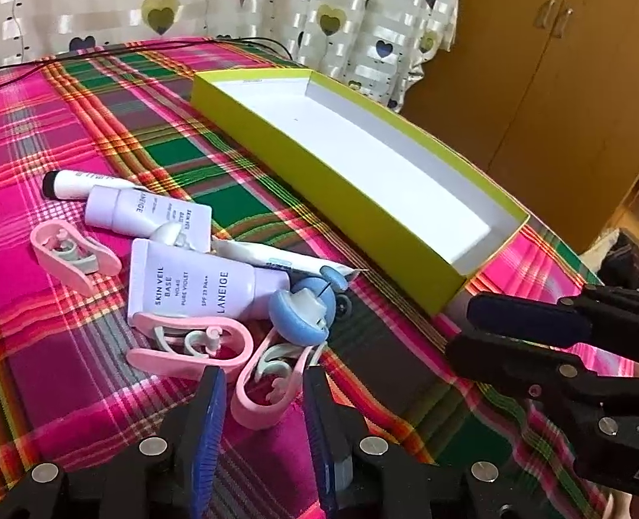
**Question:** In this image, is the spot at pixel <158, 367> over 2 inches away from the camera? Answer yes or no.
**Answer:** Yes.

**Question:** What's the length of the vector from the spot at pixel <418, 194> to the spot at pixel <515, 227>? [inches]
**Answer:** 3.6 inches.

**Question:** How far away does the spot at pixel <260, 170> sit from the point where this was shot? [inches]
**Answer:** 10.0 inches.

